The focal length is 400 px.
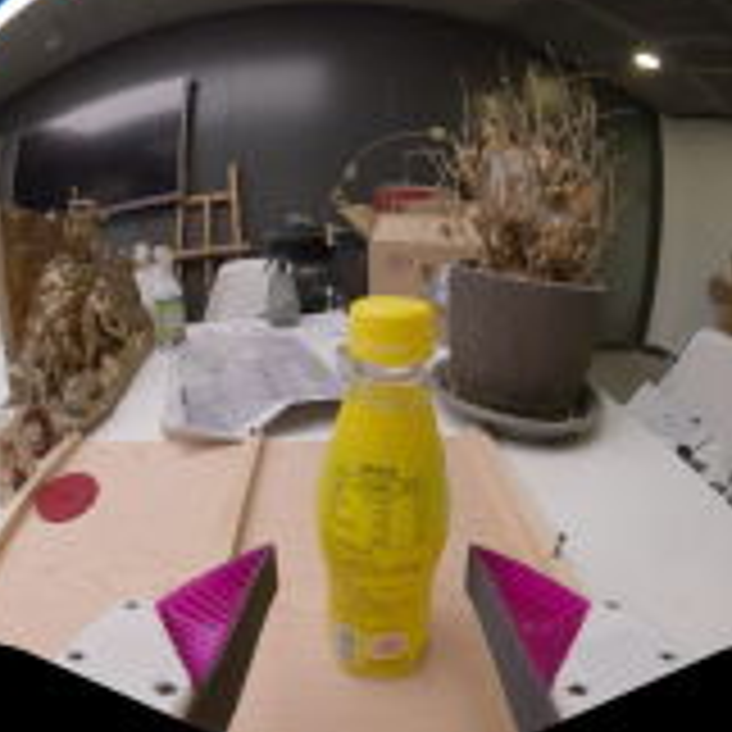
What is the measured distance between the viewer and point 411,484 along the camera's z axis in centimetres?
15.0

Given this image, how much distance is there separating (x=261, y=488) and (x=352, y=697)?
241 millimetres

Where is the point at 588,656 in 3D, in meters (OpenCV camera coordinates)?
(0.055, 0.070, 0.065)

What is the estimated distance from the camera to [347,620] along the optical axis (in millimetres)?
177

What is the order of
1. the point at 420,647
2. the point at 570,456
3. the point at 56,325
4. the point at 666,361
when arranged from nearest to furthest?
the point at 420,647 → the point at 570,456 → the point at 56,325 → the point at 666,361

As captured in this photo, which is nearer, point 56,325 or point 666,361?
point 56,325

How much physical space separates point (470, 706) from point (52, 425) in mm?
565

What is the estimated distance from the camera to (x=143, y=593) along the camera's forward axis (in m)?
0.243

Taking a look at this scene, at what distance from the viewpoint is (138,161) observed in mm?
1922

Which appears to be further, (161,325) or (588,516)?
(161,325)

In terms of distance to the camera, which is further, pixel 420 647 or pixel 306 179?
pixel 306 179

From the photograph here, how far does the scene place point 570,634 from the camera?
7.9 cm

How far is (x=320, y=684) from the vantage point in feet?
0.622

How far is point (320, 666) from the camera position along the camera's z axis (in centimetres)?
20.3

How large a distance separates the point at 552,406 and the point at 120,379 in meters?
0.684

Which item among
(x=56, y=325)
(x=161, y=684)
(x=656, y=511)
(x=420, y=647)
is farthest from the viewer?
(x=56, y=325)

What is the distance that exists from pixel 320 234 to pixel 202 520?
182.3cm

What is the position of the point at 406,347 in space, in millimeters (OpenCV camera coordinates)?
(14, -7, 138)

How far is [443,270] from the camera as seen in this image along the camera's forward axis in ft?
2.530

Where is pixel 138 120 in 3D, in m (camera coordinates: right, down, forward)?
(-1.439, -1.611, 1.823)

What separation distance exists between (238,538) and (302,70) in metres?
2.692

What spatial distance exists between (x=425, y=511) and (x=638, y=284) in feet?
12.945

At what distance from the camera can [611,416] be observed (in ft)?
1.785
